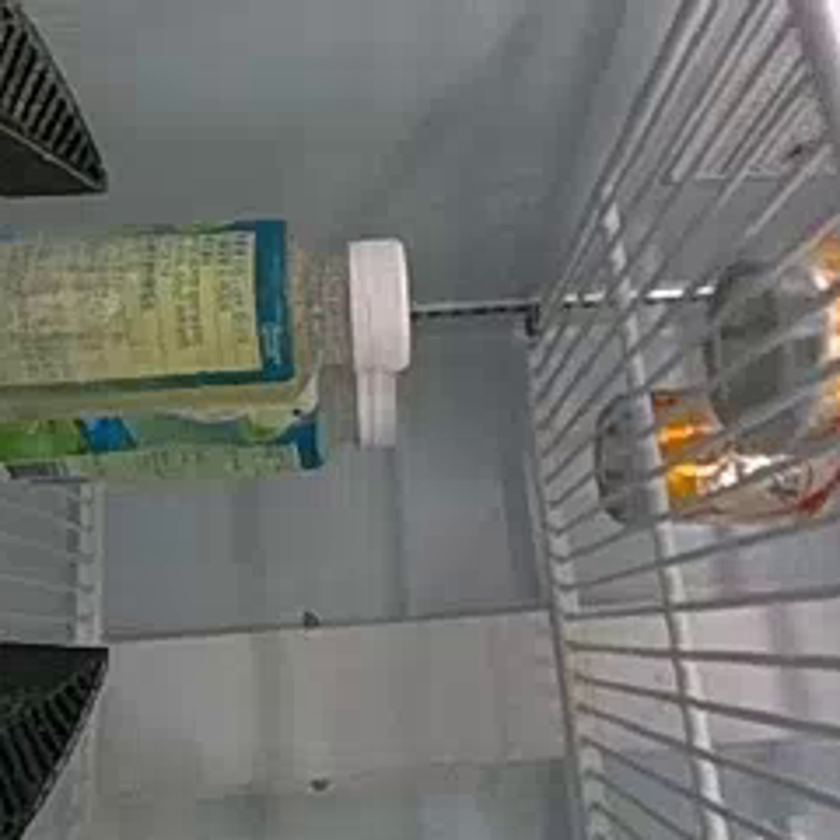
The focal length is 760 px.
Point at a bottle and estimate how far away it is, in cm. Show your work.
Position in the image: (141, 320)
Edges: (80, 416), (84, 241)
Size in pixels = sqrt((84 - 80)^2 + (416 - 241)^2) = 175 px
Real size: about 4.9 cm
Depth = focal length * real size / size in pixels = 760 * 4.9 / 175 = 21.3 cm
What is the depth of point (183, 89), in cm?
28.4
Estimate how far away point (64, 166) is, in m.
0.16
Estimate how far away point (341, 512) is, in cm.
49.1
